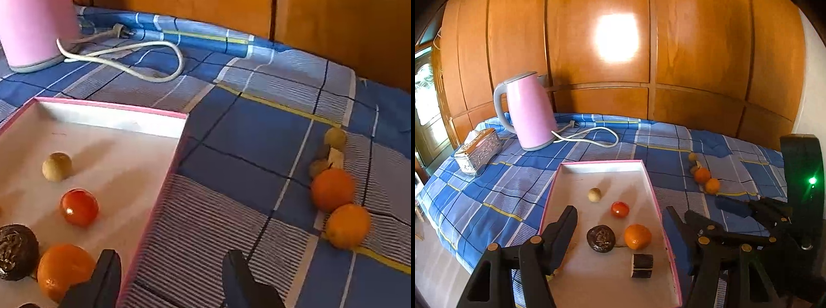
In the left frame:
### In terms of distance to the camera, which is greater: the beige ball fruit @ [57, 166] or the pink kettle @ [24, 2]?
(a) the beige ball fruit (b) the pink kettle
(b)

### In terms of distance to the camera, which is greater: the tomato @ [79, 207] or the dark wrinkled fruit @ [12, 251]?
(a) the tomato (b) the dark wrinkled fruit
(a)

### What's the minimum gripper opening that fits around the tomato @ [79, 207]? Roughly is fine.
0.03 m.

